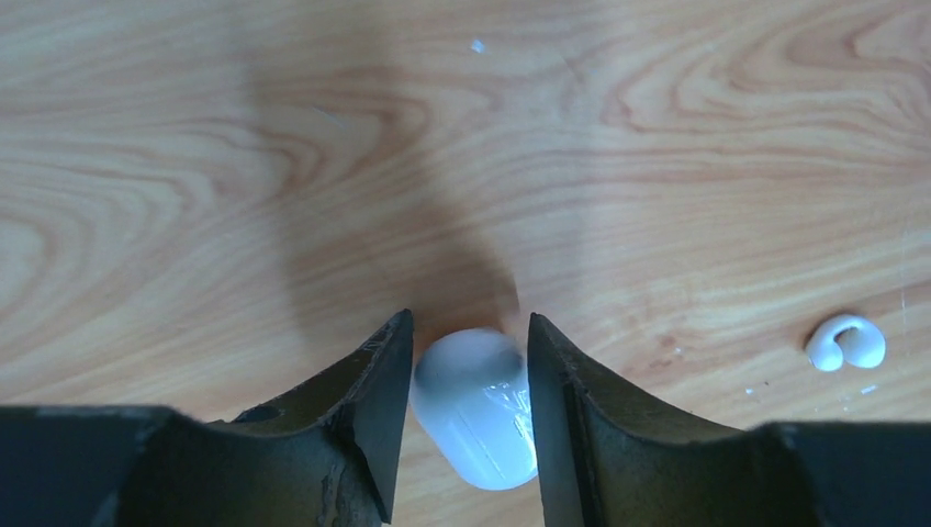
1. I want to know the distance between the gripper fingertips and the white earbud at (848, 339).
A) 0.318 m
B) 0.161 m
B) 0.161 m
